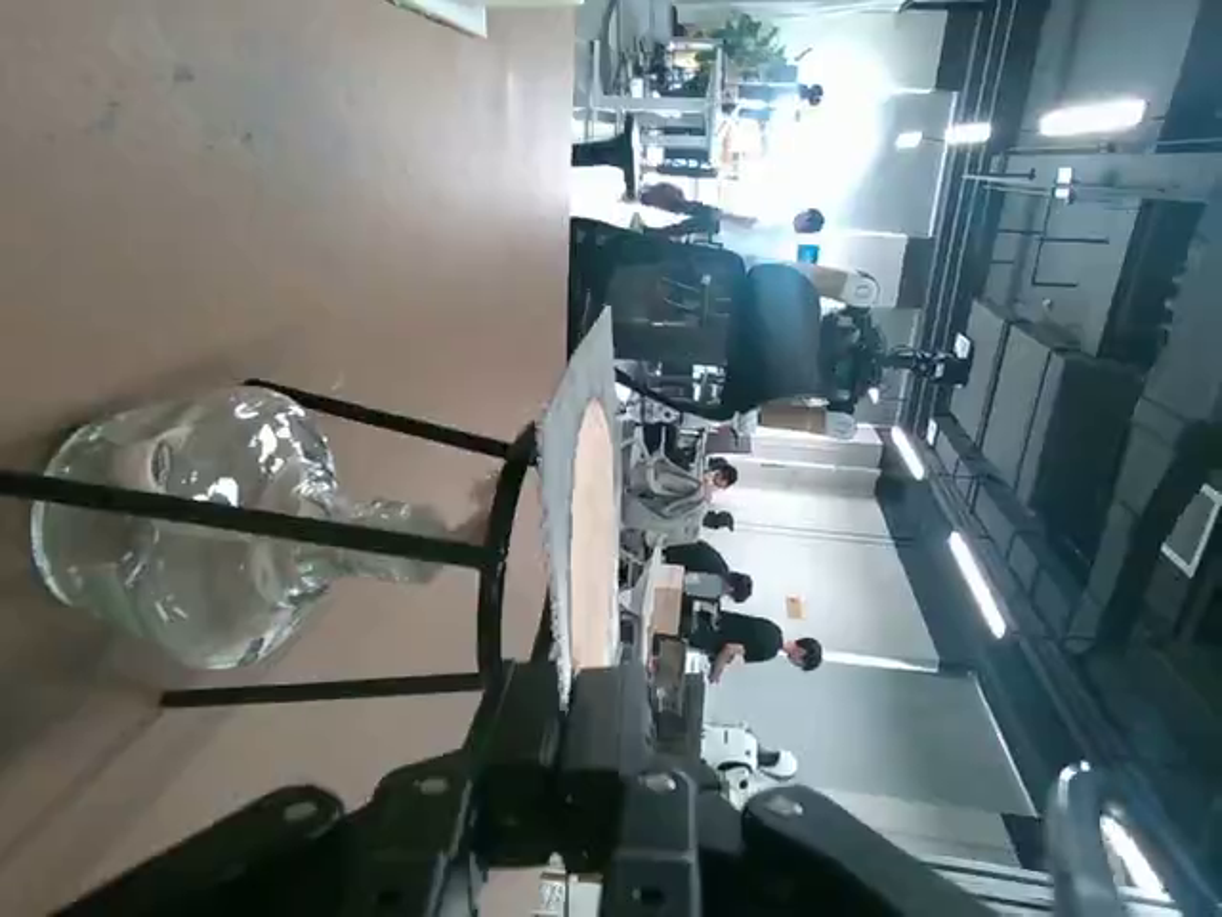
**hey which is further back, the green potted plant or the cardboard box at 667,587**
The green potted plant

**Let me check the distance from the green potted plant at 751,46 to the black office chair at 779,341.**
4658 mm

